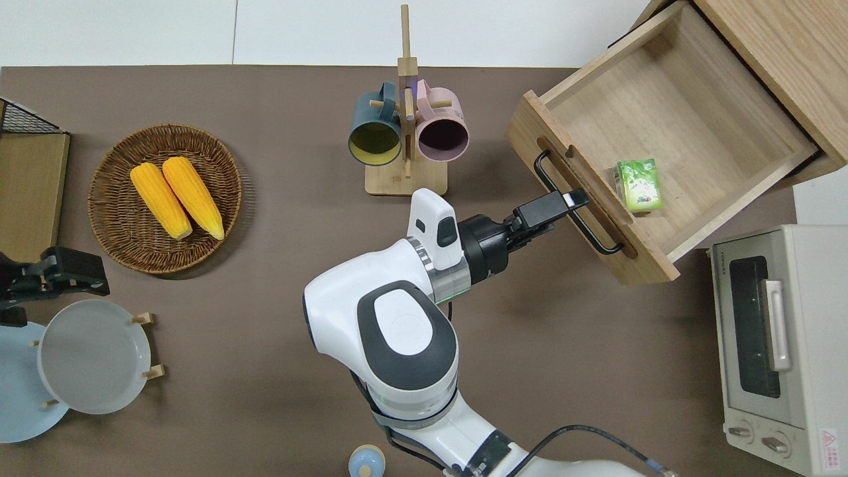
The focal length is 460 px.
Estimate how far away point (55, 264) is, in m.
0.427
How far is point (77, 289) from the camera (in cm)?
47.4
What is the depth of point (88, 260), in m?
0.469
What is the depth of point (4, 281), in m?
0.402
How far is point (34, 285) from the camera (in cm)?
43.3
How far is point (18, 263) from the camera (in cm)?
42.0
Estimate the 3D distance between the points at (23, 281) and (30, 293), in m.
0.024
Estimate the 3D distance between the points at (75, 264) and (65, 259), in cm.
1.4
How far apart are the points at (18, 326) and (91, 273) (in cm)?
13.1
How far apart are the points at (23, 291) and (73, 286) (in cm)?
4.0
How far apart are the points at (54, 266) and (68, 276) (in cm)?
1.9
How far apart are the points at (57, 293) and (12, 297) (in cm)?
3.4
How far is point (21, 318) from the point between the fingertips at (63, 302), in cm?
4.3
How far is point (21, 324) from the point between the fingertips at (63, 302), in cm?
4.4
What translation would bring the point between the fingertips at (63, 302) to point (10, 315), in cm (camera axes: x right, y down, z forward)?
-3.9, 1.1, -2.3
